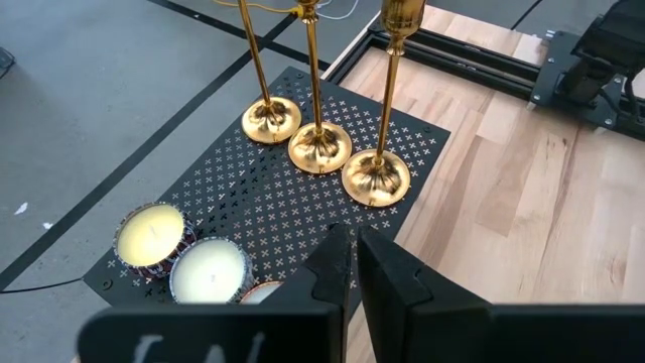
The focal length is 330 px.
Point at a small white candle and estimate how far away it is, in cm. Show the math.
Pixel: (212, 277)
Endpoints: (172, 270), (250, 270)
Span in the image = 250 − 172 = 78 px
Real span ≈ 6.2 cm
Depth = focal length × real span / span in the image = 330 × 6.2 / 78 = 26.2 cm
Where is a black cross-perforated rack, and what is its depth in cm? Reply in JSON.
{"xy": [254, 202], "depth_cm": 32.0}
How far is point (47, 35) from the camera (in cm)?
206.1
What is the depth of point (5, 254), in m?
1.32
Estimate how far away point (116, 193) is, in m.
1.45
